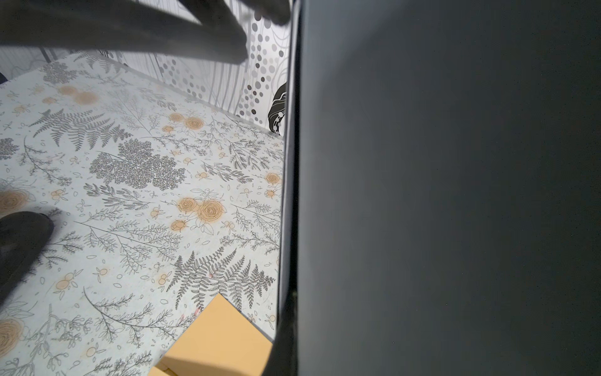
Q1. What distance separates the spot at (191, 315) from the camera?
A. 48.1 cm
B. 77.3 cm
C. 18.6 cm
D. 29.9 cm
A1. D.

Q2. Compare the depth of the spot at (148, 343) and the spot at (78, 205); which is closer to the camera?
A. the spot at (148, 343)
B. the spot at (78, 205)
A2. A.

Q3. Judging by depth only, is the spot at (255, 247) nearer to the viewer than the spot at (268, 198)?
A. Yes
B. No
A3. A.

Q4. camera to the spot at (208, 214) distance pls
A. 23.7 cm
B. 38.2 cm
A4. B.

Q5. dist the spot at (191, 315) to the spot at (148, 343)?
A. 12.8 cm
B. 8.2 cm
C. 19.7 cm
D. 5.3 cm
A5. D.

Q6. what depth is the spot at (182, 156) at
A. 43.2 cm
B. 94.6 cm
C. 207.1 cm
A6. A.

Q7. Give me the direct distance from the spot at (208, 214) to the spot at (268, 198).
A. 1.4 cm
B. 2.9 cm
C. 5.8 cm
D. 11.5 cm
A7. D.

